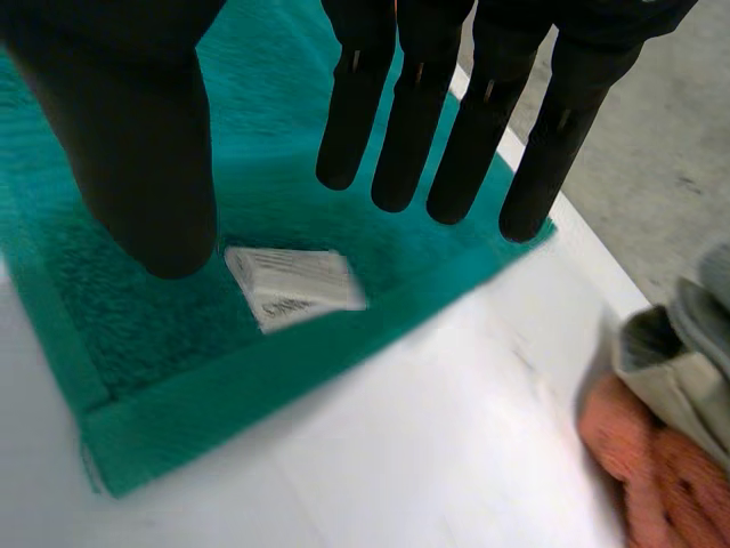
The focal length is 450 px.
closest between the towel located at (275,171) and the spot at pixel (602,184) ... The towel located at (275,171)
the spot at pixel (630,215) distance from viewpoint ... 54.0 centimeters
distance from camera to the spot at pixel (22,280) ... 10.5 centimeters
shallower of the spot at pixel (307,63) and the spot at pixel (297,226) ... The spot at pixel (297,226)
